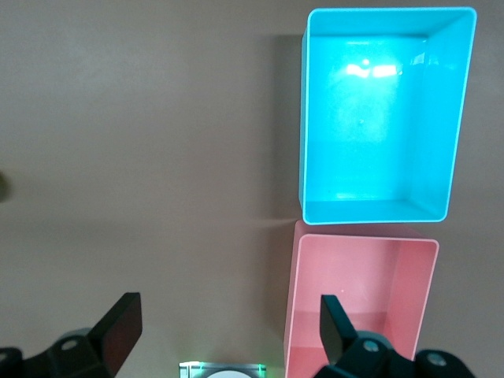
Operator: how to center the jaws on the blue bin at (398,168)? left or right, up or down, how much
A. 25.8 cm right / 5.5 cm down
B. 25.8 cm left / 5.5 cm up
C. 25.8 cm left / 5.5 cm down
D. 25.8 cm right / 5.5 cm up
Robot: D
Operator: how much further forward from the gripper tips to the blue bin
A. 162.2 cm
B. 35.6 cm
C. 16.7 cm
D. 76.0 cm
Robot: B
